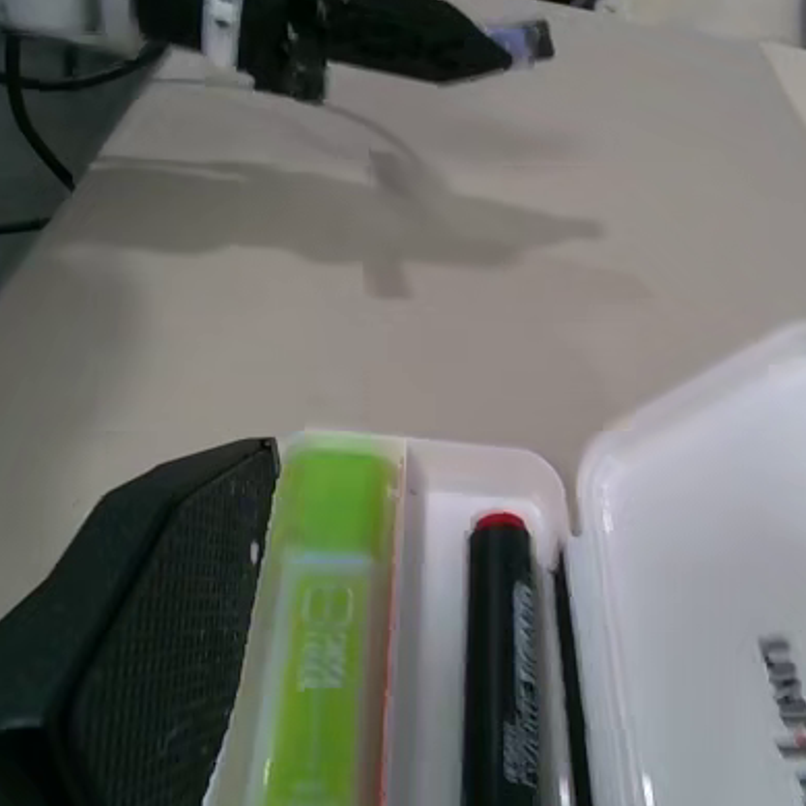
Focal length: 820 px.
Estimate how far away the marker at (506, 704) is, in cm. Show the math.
True span ≈ 1.8 cm
Edge pixels: (465, 704), (539, 704)
Span in the image = 539 - 465 = 74 px
Distance = focal length * true span / span in the image = 820 * 1.8 / 74 = 19.9 cm
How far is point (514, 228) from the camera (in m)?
0.363
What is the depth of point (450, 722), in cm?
21.0
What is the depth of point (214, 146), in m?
0.365
